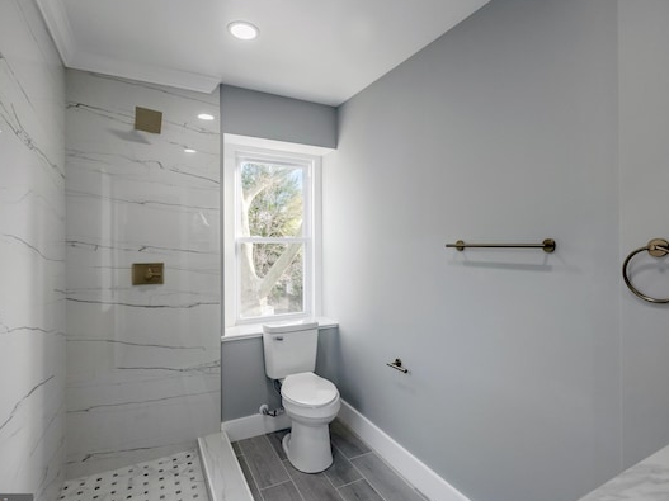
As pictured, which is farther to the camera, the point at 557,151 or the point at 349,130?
the point at 349,130

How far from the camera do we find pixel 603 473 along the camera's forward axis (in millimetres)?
1227

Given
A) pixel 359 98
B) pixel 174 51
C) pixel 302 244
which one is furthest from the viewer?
pixel 302 244

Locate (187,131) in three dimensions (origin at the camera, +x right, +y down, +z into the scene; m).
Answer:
(-0.93, -0.76, 2.46)

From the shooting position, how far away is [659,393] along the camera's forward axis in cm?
106

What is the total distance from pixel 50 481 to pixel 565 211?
2562 mm

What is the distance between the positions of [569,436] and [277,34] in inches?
86.3

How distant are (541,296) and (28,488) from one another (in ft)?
6.97

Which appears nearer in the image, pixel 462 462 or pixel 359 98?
pixel 462 462

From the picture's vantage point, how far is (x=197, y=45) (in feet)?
6.74

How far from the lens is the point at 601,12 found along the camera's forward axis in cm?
122

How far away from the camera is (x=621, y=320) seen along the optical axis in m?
1.16

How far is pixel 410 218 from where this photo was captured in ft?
6.97

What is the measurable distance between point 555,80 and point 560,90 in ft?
0.16

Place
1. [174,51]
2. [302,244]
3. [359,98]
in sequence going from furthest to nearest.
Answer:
[302,244] → [359,98] → [174,51]

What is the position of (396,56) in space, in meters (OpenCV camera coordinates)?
(0.35, -1.09, 2.12)

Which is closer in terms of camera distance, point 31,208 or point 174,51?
point 31,208

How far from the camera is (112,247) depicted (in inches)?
89.9

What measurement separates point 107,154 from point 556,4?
2.35 meters

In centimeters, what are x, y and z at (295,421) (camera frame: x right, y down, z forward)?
(-24, 104, 231)

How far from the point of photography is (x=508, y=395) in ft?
5.12

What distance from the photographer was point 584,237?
4.21 feet

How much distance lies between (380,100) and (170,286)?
5.78ft
